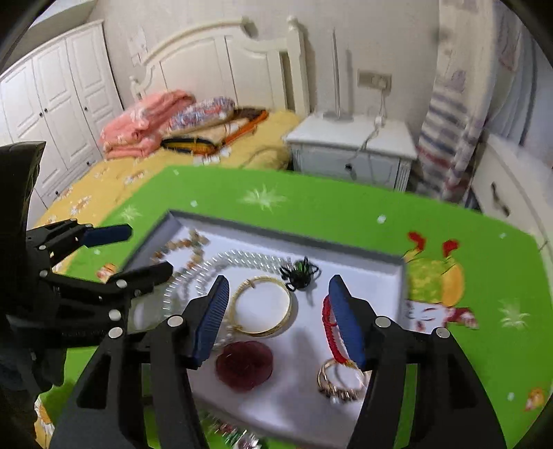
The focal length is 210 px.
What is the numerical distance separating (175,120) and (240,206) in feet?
2.880

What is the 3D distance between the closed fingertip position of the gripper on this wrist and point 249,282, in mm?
81

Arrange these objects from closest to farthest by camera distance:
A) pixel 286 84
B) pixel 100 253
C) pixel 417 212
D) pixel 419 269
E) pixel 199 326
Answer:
pixel 199 326
pixel 419 269
pixel 417 212
pixel 100 253
pixel 286 84

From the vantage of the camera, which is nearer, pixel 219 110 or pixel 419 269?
pixel 419 269

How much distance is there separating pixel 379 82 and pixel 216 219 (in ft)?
3.502

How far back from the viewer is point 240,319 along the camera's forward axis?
0.183 meters

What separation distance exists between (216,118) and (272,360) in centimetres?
97.6

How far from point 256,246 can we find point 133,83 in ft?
6.949

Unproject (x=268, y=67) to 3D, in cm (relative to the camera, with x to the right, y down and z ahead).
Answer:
(-5.0, -86.7, 91.2)

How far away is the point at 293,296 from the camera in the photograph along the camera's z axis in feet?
0.630

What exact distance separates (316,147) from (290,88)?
1.624 ft

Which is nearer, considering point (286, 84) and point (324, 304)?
point (324, 304)

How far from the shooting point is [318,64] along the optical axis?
845 millimetres

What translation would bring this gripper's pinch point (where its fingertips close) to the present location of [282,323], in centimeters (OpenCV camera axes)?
(0.3, 4.4, 4.0)

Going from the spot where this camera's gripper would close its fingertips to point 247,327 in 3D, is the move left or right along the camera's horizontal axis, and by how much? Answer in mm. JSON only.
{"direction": "left", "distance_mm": 28}

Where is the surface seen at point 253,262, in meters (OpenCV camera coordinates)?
(-0.026, 0.036, 0.225)

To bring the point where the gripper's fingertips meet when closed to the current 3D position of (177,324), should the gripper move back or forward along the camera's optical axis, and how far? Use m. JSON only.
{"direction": "back", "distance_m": 0.058}

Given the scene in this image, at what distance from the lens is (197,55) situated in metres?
0.953

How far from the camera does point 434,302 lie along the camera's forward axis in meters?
0.160

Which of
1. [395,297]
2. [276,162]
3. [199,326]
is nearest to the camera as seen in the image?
[199,326]

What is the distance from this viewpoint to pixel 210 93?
1155 mm

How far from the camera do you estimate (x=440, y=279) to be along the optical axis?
0.175m

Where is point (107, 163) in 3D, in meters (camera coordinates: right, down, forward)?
(-1.275, -0.490, 1.163)

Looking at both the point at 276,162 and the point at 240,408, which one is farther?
the point at 276,162

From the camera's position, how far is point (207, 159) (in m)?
0.813

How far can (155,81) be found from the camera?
46.56 inches

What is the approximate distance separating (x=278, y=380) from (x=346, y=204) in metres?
0.222
